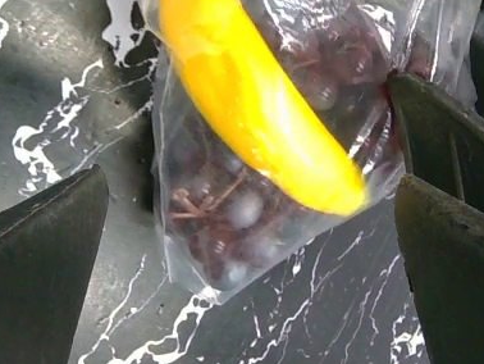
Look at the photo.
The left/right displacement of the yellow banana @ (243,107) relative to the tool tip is 0.2 centimetres left.
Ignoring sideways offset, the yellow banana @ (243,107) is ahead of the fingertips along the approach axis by 4.9 centimetres.
